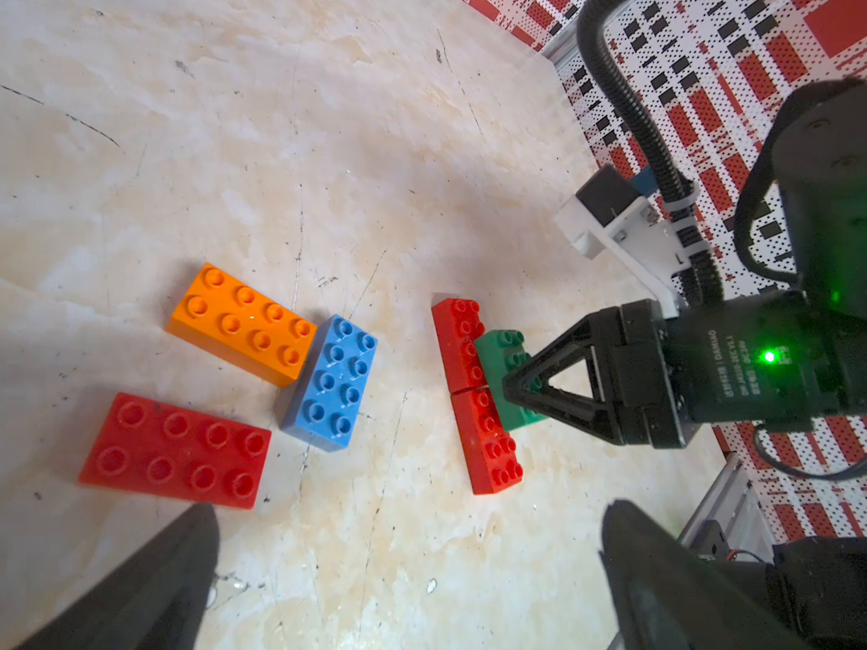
Would pulling the orange brick at (241, 323) to the left bring it closer to the centre of the photo?
no

Splitting the image down the middle and listing items per half, on which half's list, right or left, does the orange brick at (241, 323) appear?
left

